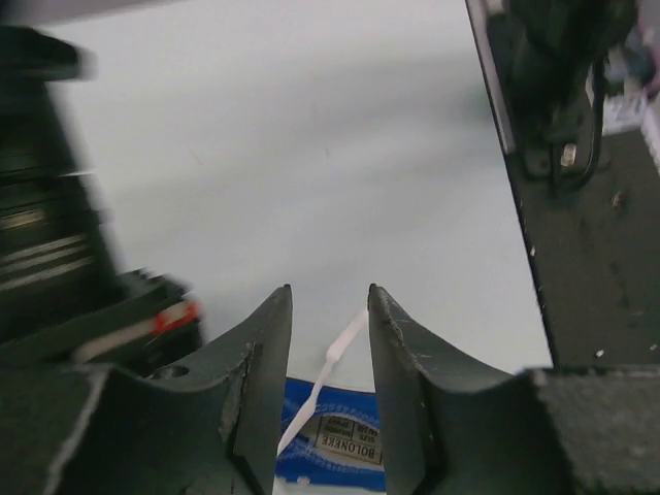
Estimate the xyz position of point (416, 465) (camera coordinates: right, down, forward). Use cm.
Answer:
(1.5, 3.8, 7.1)

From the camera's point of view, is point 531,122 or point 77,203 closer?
point 77,203

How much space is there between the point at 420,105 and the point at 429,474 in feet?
1.291

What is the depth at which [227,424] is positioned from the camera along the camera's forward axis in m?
0.064

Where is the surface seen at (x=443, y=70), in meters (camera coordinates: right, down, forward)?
(0.115, -0.188, 0.418)

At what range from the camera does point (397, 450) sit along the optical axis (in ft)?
0.293

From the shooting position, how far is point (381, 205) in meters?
0.378

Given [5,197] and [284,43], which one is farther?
[284,43]

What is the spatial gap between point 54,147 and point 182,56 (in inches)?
15.38

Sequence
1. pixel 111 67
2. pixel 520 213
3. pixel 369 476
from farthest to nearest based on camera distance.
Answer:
1. pixel 111 67
2. pixel 520 213
3. pixel 369 476

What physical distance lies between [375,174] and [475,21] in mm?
212

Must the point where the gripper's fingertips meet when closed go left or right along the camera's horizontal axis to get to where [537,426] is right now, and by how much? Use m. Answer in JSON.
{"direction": "right", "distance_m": 0.020}

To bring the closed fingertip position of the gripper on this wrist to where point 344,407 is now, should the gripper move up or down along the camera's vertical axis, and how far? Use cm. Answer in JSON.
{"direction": "down", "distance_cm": 8.7}

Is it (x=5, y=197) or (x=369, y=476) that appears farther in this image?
(x=369, y=476)

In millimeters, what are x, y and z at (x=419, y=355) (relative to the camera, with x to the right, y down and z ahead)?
(18, 22, 86)

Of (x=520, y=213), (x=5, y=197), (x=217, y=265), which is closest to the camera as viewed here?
(x=5, y=197)

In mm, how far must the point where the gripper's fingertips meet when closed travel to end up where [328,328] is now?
204

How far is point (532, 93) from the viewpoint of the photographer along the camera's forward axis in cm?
36.0

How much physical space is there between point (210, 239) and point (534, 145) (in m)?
0.316

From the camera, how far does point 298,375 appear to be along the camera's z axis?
0.338 m

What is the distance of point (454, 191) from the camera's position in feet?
1.217

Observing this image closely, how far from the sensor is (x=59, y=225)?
0.158 meters

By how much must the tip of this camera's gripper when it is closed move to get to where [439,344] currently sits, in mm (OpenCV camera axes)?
(27, 4, -55)

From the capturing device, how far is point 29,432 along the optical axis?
31 millimetres

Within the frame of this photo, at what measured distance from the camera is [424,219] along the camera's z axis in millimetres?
367

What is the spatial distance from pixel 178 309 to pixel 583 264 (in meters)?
0.312

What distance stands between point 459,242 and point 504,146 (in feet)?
0.350
